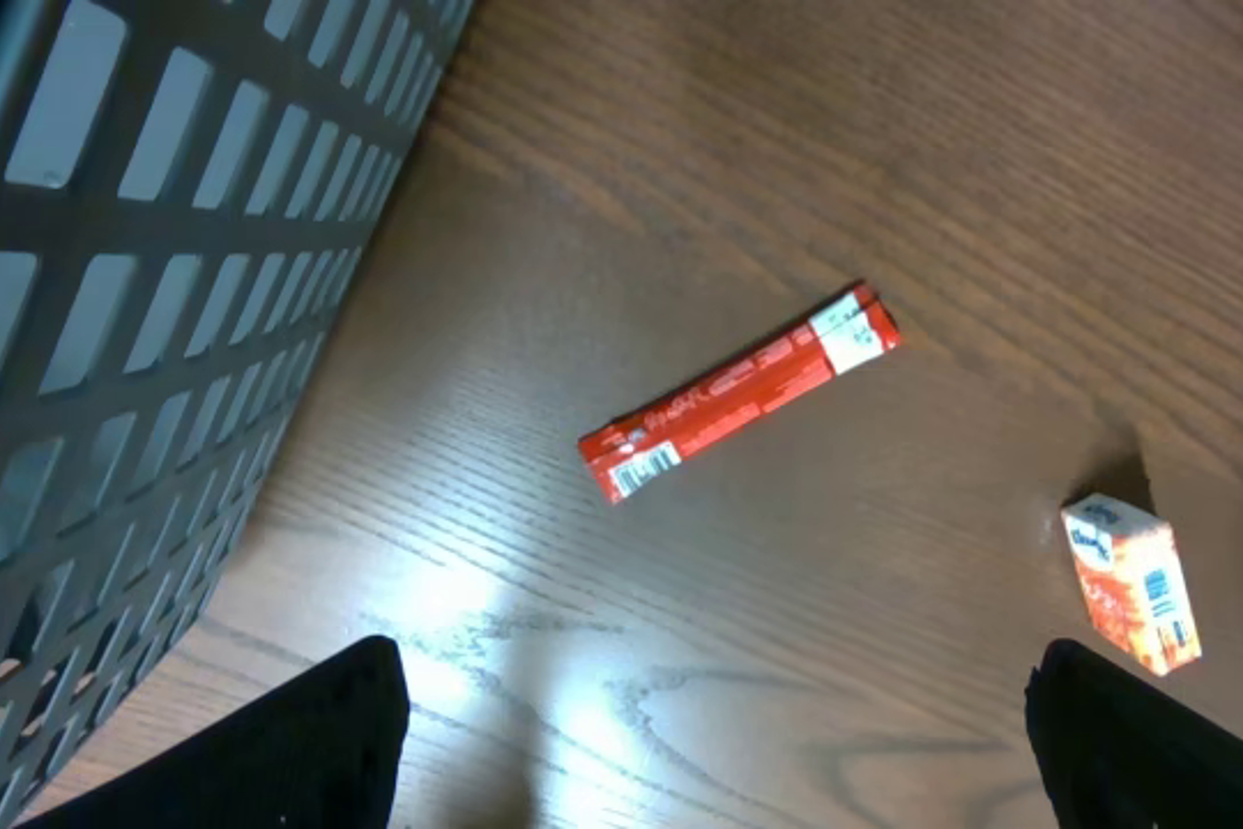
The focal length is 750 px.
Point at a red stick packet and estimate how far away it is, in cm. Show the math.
Location: (841, 335)
Opposite edges: (594, 473), (885, 310)
Apparent size = sqrt((885 - 594)^2 + (473 - 310)^2) = 334 px
Real size ≈ 15.8 cm
Distance from the camera = focal length * real size / apparent size = 750 * 15.8 / 334 = 35.5 cm
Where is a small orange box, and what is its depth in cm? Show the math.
Location: (1124, 544)
Opposite edges: (1109, 497), (1158, 675)
Apparent size = sqrt((1158 - 1109)^2 + (675 - 497)^2) = 185 px
Real size ≈ 8.6 cm
Distance from the camera = focal length * real size / apparent size = 750 * 8.6 / 185 = 34.9 cm
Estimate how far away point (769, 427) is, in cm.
36.5
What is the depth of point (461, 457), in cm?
35.2
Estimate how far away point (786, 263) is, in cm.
35.1
